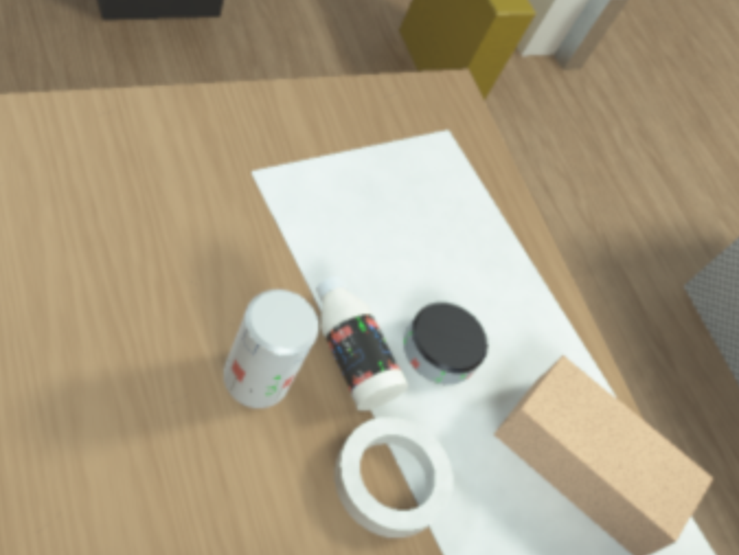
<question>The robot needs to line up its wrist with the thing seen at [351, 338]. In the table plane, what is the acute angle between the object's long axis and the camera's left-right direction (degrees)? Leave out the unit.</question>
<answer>64</answer>
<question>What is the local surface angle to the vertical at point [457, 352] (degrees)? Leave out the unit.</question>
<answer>90</answer>
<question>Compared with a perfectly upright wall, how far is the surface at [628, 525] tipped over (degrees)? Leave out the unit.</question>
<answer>0</answer>
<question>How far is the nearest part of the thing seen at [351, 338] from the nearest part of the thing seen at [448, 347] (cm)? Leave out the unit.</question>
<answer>3.0</answer>
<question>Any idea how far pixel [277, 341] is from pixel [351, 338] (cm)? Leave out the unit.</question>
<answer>12.7</answer>
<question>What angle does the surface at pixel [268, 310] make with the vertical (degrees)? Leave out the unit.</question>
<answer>89</answer>
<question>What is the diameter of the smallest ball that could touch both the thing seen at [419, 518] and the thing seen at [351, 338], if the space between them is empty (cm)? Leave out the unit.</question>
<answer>1.8</answer>
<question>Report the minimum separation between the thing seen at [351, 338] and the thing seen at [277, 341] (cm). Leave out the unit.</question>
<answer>4.5</answer>
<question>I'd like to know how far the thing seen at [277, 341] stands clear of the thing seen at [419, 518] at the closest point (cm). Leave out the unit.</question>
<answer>7.5</answer>
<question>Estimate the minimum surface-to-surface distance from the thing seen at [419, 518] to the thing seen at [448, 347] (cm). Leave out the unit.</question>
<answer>6.6</answer>
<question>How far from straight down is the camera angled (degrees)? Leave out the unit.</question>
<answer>37</answer>
